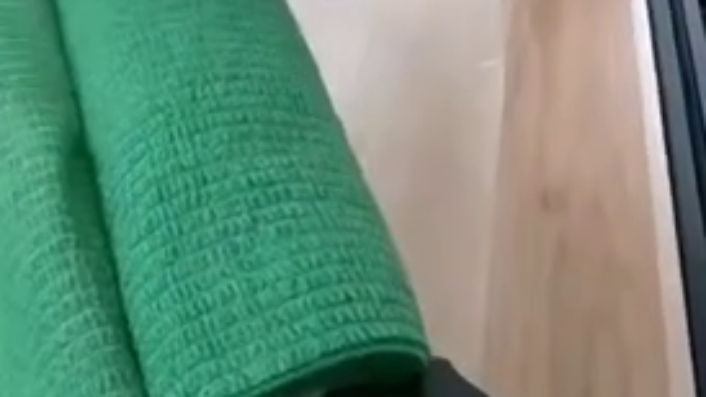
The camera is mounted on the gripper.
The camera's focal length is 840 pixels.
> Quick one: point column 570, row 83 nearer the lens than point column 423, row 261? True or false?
False
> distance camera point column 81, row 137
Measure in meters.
0.140
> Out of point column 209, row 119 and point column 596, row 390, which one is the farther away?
point column 596, row 390
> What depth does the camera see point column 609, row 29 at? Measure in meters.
0.315
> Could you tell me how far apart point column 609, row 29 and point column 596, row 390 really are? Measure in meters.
0.160
